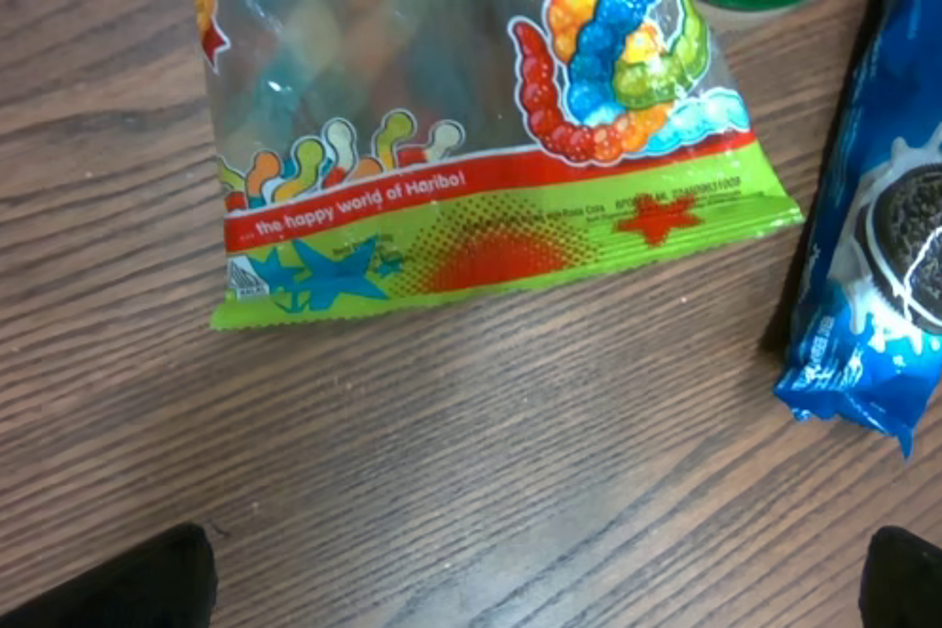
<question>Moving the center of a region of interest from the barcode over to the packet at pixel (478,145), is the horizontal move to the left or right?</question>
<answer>right</answer>
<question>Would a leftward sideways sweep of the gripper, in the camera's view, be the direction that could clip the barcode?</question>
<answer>yes</answer>
